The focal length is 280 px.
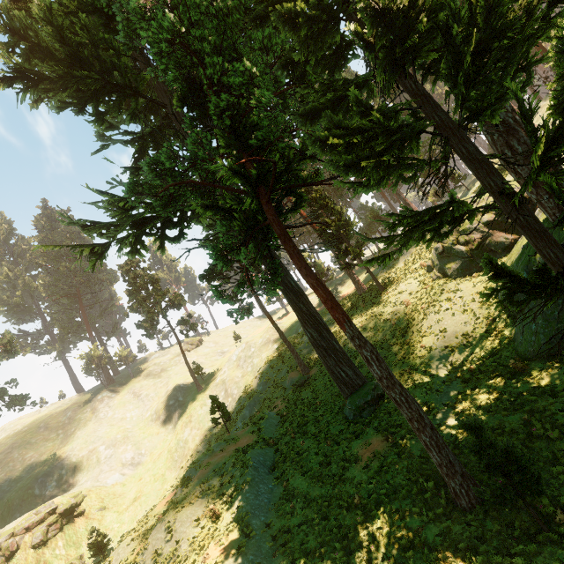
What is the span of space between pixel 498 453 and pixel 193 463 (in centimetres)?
2121

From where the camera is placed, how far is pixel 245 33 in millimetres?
13008

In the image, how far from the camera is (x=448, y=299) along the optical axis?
20.5 m

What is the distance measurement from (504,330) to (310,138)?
15071mm

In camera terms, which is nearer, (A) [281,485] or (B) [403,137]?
(B) [403,137]

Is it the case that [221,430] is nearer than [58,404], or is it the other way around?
[221,430]

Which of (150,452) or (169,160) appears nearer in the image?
(169,160)

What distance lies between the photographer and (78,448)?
1686 inches

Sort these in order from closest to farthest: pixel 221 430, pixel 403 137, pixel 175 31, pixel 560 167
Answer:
pixel 403 137 < pixel 175 31 < pixel 560 167 < pixel 221 430

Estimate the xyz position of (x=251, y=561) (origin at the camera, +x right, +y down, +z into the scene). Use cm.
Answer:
(-136, 1248, 1258)

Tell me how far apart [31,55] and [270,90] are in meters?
18.4

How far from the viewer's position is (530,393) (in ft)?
38.7

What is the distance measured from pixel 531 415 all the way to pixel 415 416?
4.94 m

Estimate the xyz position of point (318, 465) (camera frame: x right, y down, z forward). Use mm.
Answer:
(2095, 10527, 16156)

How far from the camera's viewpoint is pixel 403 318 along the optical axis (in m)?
24.1

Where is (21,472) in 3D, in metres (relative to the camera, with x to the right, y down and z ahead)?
(-38.90, 28.50, 42.12)

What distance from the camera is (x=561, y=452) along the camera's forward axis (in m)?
9.40

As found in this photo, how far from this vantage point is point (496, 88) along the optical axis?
23.1ft

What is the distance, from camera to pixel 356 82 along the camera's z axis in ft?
29.4

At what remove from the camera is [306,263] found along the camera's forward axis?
12.2m

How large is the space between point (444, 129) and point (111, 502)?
44.6 m

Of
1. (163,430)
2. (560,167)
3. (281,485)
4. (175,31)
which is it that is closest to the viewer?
(175,31)

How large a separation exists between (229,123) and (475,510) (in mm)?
17510
